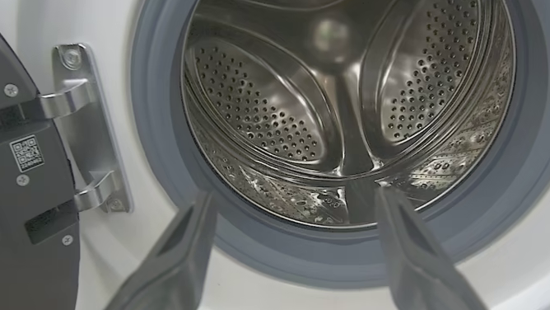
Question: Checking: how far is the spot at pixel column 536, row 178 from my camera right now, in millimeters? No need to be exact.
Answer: 318 millimeters.

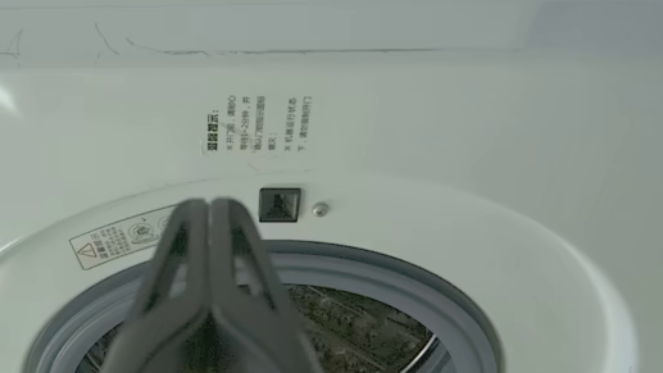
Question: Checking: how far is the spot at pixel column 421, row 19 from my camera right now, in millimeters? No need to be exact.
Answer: 310 millimeters.

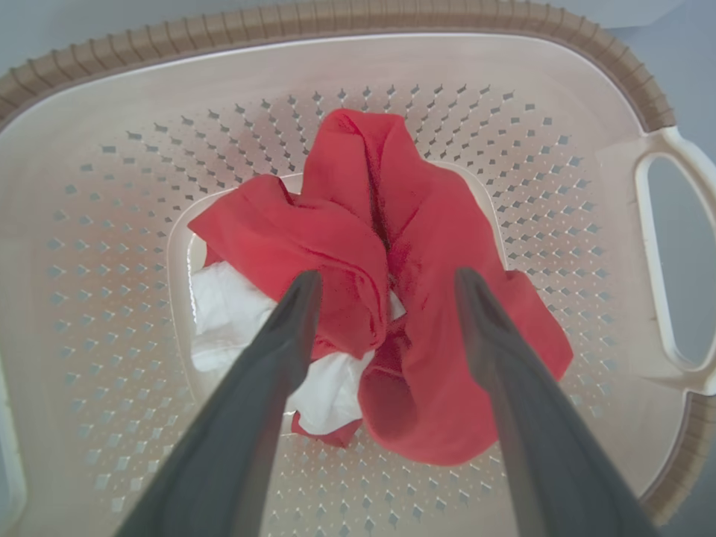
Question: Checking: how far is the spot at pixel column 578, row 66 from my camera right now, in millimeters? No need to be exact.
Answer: 152 millimeters.

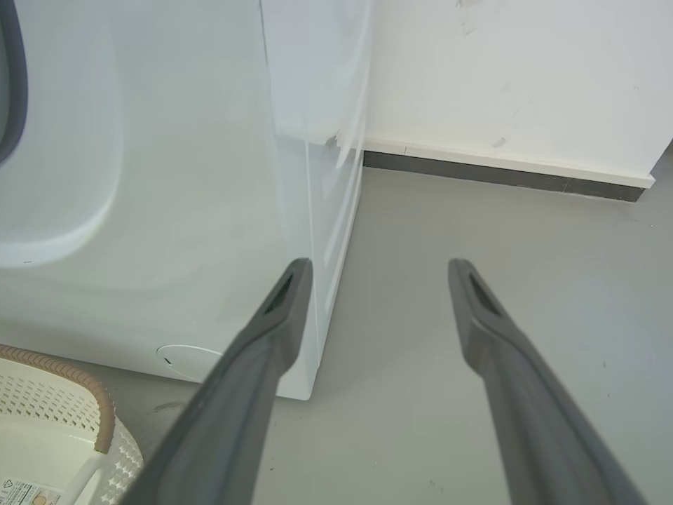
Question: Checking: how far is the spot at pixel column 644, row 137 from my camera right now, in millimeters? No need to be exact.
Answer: 667 millimeters.

